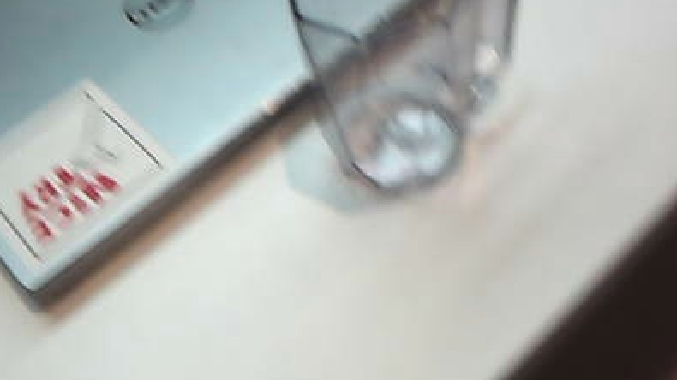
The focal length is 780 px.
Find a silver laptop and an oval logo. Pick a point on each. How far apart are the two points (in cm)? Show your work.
Silver laptop: pixel (81, 89), depth ≈ 43.1 cm
Oval logo: pixel (161, 0), depth ≈ 46.0 cm
Gap across the image ≈ 7.1 cm
Depth gap = 46.0 - 43.1 = 2.9 cm
Distance = √(gap across the image² + depth gap²) = √(7.1² + 2.9²) = 7.7 cm
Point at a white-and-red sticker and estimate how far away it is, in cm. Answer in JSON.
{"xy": [62, 170], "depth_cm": 39.9}
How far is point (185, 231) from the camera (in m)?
0.385
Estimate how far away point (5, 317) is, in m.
0.379
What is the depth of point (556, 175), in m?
0.356
